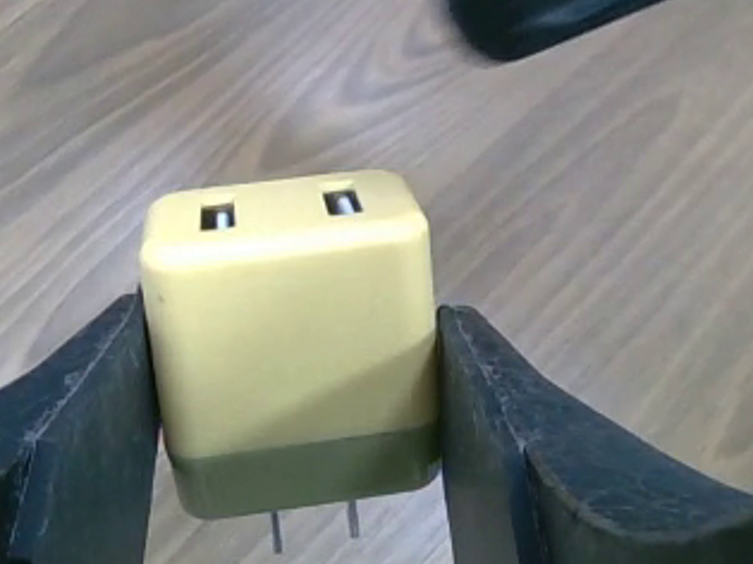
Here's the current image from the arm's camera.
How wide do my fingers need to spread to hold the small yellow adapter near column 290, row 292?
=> 3.9 cm.
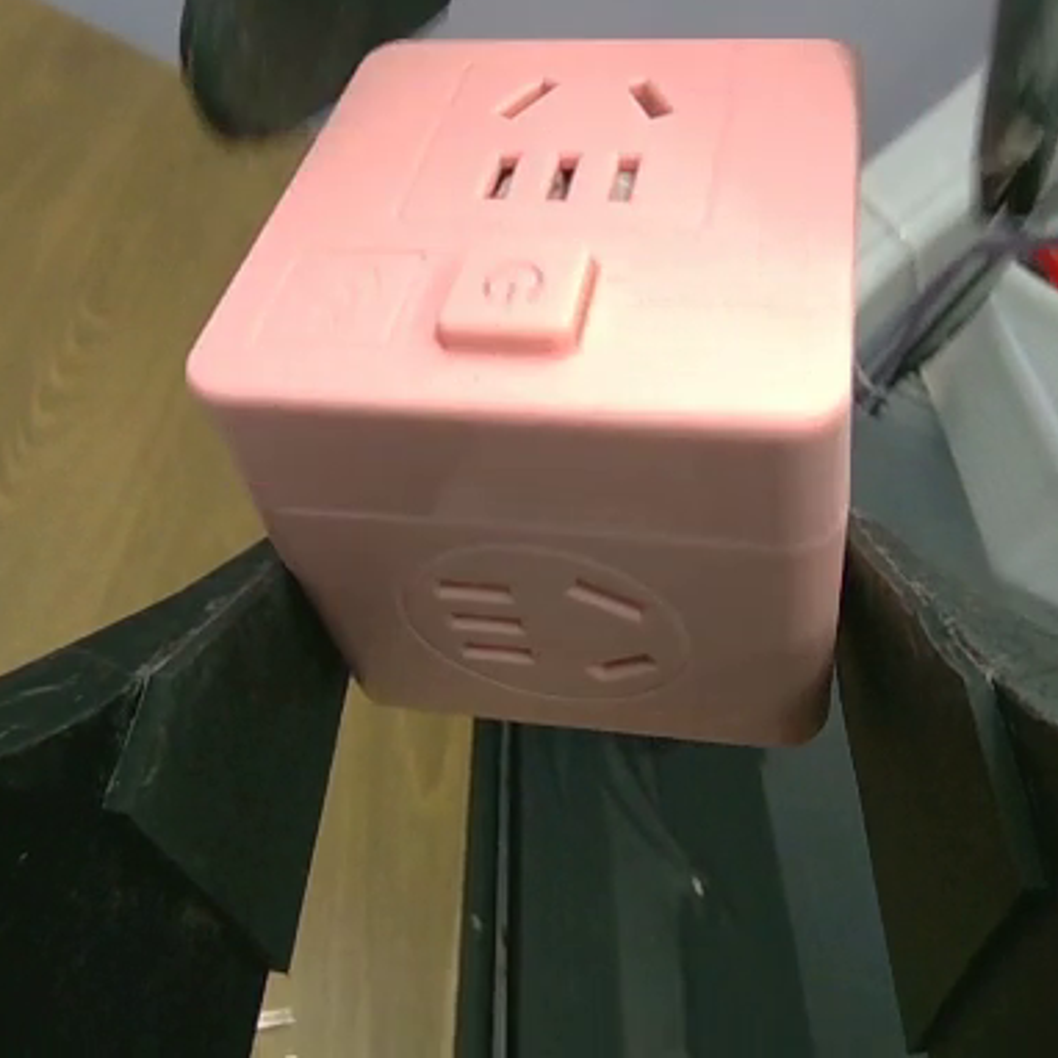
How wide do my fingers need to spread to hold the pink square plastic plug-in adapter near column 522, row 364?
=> 5.6 cm.
